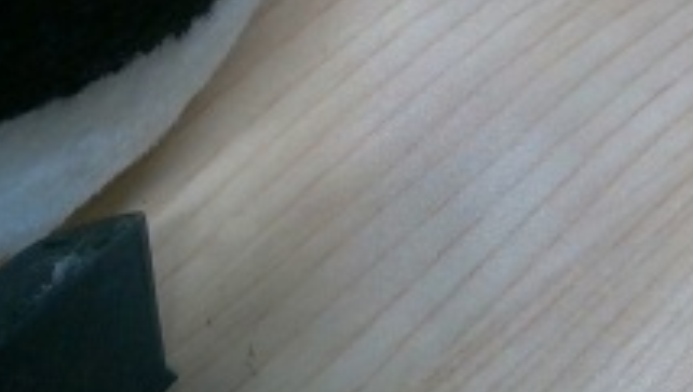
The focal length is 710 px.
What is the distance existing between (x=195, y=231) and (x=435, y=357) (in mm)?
40

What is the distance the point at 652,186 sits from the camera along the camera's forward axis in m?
0.103

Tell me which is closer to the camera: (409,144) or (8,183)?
(8,183)

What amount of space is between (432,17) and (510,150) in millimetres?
29

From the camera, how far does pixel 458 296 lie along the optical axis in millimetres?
99

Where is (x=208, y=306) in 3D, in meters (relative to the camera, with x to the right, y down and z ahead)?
(-0.019, 0.016, 0.103)

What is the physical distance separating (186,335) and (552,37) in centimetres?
7.5

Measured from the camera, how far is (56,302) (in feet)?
0.226

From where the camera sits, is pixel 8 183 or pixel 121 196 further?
pixel 121 196

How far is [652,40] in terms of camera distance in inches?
4.51

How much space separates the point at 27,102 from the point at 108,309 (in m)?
0.023

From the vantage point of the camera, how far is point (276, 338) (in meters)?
0.099

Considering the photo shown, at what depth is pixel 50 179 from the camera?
8.0 centimetres

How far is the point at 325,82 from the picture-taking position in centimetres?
11.8

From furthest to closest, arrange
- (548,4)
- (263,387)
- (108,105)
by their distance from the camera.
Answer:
(548,4)
(263,387)
(108,105)

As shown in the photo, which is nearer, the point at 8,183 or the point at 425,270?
the point at 8,183

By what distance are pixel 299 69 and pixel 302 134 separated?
0.041ft

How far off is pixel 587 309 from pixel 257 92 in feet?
0.206

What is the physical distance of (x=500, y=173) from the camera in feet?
0.350

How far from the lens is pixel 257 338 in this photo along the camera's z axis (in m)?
0.100

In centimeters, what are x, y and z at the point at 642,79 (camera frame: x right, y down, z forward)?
(4.9, -1.9, 11.1)

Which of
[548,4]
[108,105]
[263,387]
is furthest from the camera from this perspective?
[548,4]

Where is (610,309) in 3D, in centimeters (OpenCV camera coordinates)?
(3.7, 1.6, 9.5)
